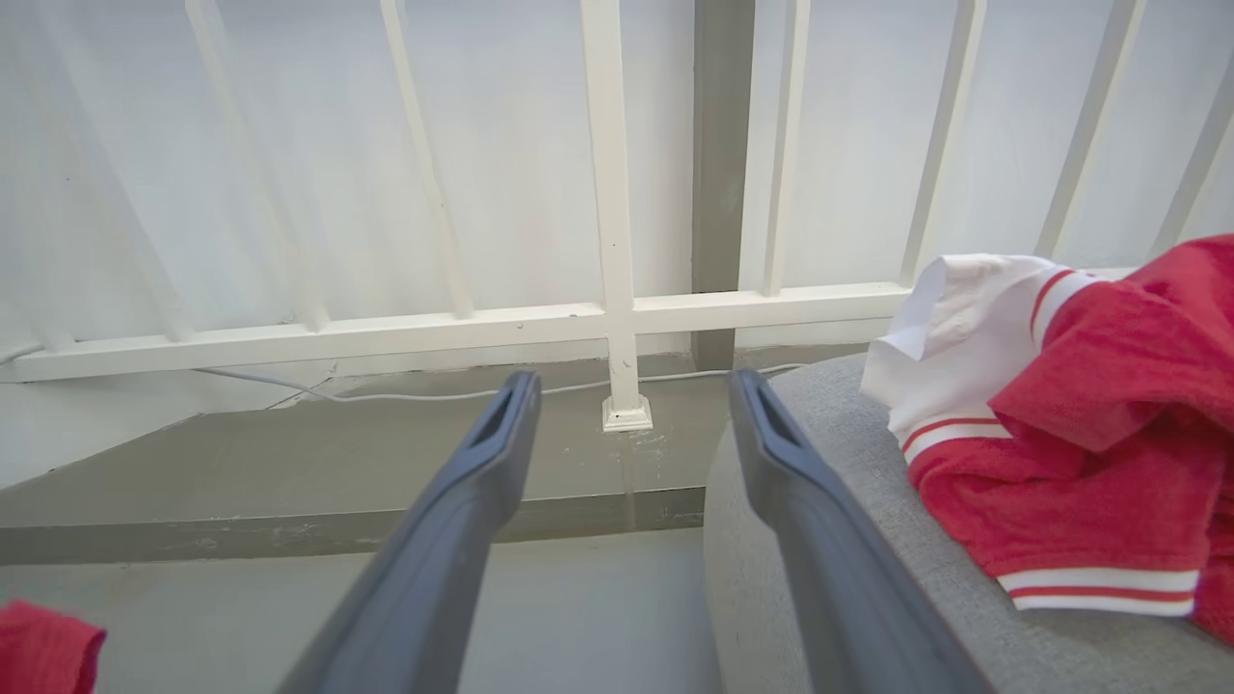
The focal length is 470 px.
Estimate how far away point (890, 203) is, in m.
0.821
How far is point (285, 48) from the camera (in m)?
0.675
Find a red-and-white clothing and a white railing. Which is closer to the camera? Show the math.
Red-and-white clothing: at (1052, 372), depth ≈ 15.0 cm
White railing: at (631, 316), depth ≈ 62.5 cm
Depths: 15.0 < 62.5
Closer to the camera: red-and-white clothing
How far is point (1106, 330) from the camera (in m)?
0.137
